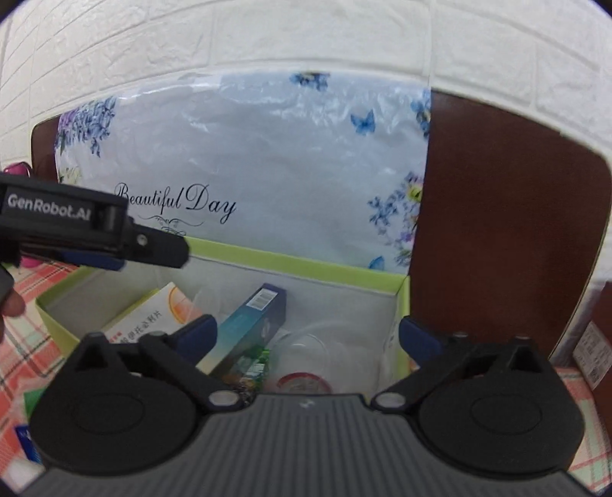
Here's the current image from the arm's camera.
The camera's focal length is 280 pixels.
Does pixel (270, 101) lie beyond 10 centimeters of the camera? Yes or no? yes
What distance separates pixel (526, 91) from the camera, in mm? That's 162 millimeters.
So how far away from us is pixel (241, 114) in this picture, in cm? I'd say 21.3 centimeters.
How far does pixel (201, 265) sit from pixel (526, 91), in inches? It's about 13.8 inches.
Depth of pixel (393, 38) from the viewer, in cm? Around 17.9 centimeters.
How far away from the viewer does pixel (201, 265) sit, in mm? It's roughly 273 millimeters from the lens.
